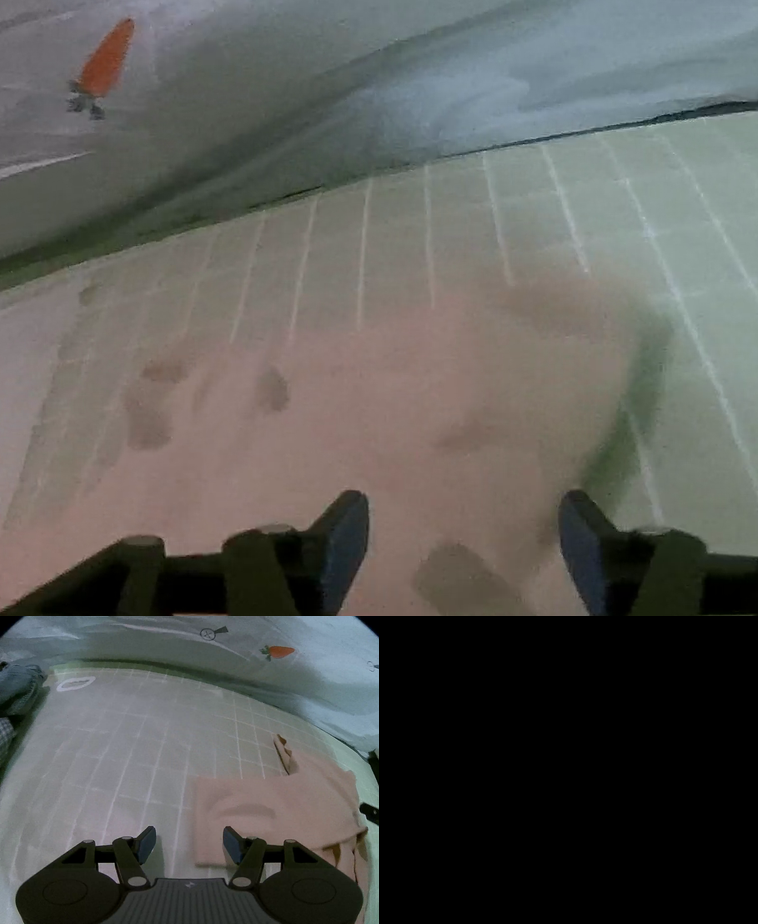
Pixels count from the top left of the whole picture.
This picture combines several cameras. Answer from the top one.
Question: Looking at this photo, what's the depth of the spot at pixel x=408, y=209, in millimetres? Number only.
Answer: 357

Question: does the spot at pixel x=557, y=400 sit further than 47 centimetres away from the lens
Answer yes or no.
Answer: No

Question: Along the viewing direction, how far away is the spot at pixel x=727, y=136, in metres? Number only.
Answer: 0.329

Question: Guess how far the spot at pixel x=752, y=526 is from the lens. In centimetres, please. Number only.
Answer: 17.0

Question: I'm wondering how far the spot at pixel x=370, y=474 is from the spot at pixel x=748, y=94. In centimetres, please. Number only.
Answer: 34.5

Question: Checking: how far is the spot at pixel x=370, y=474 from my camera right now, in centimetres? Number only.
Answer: 23.3

